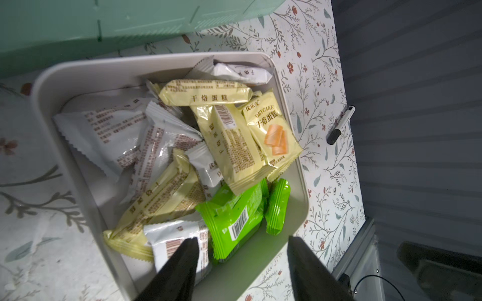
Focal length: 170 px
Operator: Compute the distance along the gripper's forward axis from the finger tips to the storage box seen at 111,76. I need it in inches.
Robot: 2.4
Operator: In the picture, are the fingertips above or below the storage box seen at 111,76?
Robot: below
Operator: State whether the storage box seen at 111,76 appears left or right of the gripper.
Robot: left
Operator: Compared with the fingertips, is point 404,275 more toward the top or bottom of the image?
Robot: bottom
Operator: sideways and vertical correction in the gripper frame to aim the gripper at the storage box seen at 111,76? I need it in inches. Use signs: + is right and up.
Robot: -3.4, 3.1
